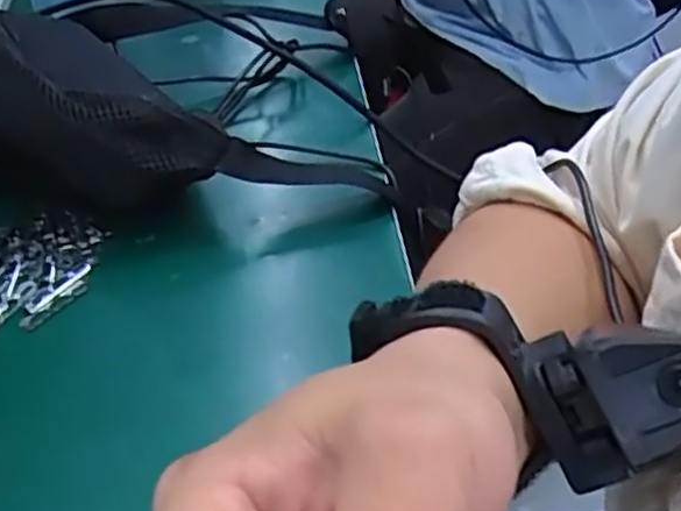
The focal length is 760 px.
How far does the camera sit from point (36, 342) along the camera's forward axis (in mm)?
388

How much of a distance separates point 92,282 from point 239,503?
0.982ft

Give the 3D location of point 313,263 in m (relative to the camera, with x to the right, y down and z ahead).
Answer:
(-0.016, 0.005, 0.439)

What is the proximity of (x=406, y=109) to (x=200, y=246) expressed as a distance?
0.43m

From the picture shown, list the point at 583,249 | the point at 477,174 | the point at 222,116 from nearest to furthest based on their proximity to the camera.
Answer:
the point at 583,249 < the point at 477,174 < the point at 222,116

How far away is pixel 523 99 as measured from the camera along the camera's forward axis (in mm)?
863

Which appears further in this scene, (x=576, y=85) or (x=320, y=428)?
(x=576, y=85)

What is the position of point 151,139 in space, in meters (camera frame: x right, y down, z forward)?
(-0.103, -0.063, 0.412)

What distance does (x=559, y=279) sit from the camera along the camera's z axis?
31.7 cm

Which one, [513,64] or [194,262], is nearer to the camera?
[194,262]

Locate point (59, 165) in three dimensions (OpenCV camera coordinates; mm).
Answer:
(-158, -51, 422)

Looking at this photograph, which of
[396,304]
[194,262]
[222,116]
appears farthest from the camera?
[222,116]

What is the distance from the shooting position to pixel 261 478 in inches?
5.90

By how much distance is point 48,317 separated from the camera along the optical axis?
0.40 m

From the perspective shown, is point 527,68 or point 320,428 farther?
point 527,68

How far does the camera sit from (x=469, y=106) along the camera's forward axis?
84.2 cm

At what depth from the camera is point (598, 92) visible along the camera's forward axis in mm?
848

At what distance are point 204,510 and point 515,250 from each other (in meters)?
0.21

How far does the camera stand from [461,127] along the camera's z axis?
2.756ft

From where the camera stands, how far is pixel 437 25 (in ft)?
3.02

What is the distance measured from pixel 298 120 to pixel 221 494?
0.42m

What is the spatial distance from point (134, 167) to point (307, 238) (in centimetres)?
10.8

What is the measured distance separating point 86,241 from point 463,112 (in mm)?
510
